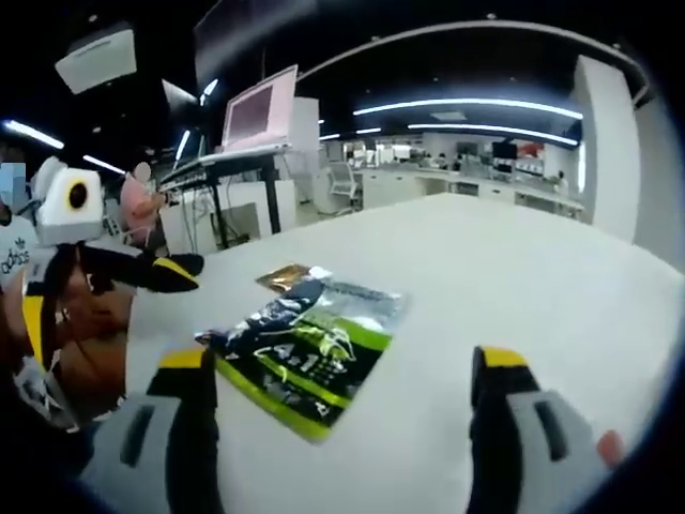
### Along the viewing direction, how far away is the monitor at 257,112?
Its depth is about 0.545 meters.

### What depth does the camera see the surface at 402,154 at?
Somewhere near 4.700 meters.

### Say how far the surface at 402,154 is from the monitor at 257,112.
Somewhere around 4.857 meters.

### What's the camera's distance to the green packet at 310,348?
Close to 0.158 meters.

### Tell me if the surface at 193,364 is nearer to the camera than 0.14 meters.
Yes

### is the camera less than 0.05 meters away from the surface at 211,388
No

### Along the camera's depth axis, how much farther is the surface at 384,151 than the surface at 321,318?
The gap is 4.634 meters.

### What's the z-distance of the surface at 434,308 from the camera?
Estimated at 0.195 meters.

